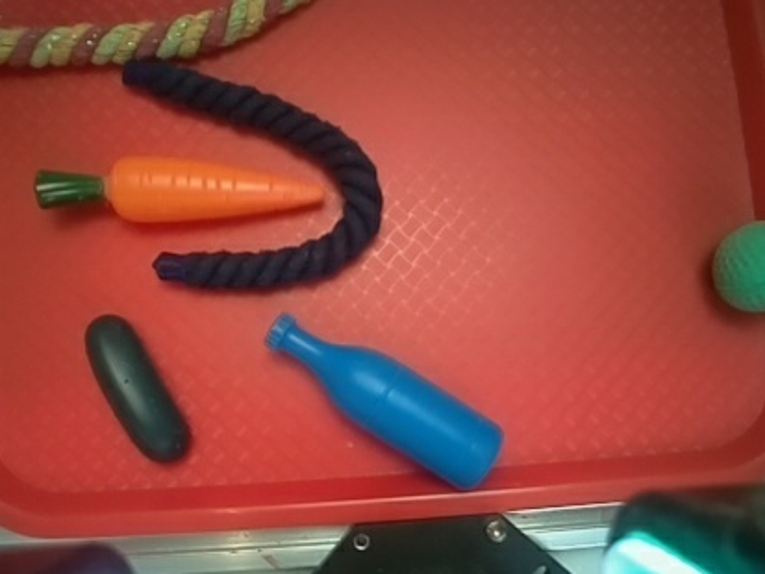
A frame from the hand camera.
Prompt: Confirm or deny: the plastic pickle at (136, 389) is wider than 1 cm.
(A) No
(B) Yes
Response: B

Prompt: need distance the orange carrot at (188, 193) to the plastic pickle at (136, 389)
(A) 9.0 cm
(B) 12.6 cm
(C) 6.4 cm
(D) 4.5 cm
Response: A

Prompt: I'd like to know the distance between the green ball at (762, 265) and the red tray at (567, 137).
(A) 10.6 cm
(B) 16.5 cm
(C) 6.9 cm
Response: A

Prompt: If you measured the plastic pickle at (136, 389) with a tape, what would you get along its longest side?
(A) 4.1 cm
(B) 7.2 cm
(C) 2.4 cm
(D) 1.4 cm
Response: B

